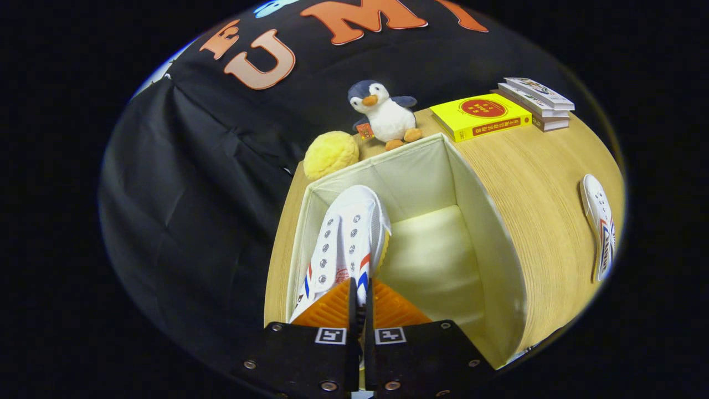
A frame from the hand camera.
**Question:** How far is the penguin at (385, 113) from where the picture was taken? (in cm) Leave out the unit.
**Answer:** 38.9

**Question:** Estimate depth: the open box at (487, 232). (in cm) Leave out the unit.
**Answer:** 13.9

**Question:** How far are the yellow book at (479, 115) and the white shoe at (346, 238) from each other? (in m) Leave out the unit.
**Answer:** 0.462

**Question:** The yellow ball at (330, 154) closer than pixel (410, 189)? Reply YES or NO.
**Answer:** NO

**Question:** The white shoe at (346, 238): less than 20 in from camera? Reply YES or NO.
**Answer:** YES

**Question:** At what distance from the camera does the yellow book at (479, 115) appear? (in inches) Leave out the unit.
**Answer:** 13.0

